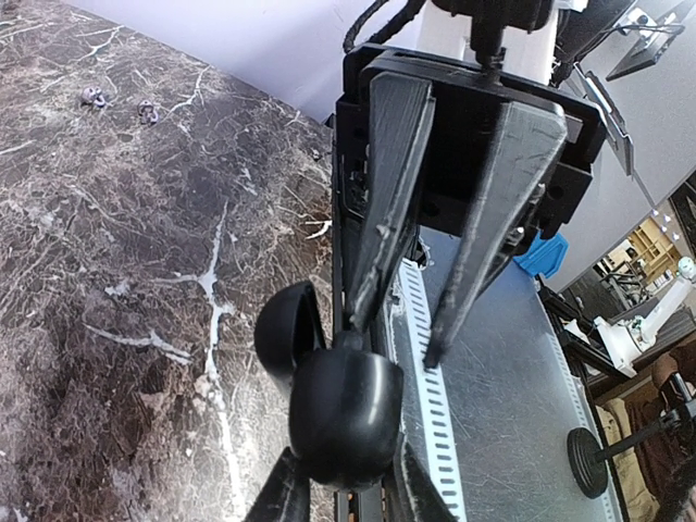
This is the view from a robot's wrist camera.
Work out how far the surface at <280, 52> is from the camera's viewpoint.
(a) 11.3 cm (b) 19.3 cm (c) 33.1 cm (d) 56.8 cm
(d)
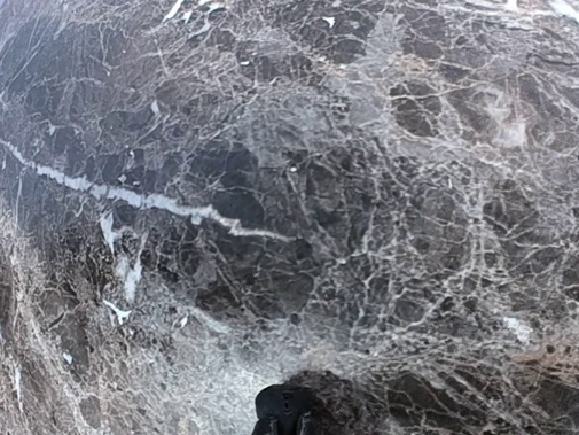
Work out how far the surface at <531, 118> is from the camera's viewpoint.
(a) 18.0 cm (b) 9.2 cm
(b)
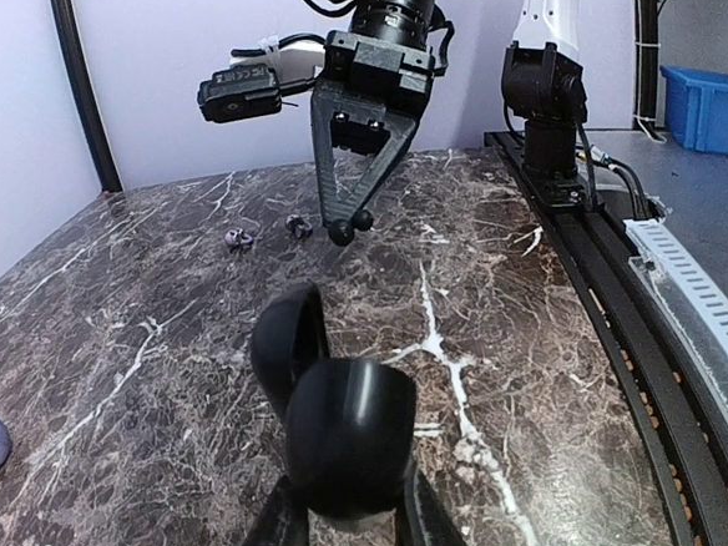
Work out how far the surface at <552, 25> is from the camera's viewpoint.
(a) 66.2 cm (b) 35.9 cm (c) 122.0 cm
(b)
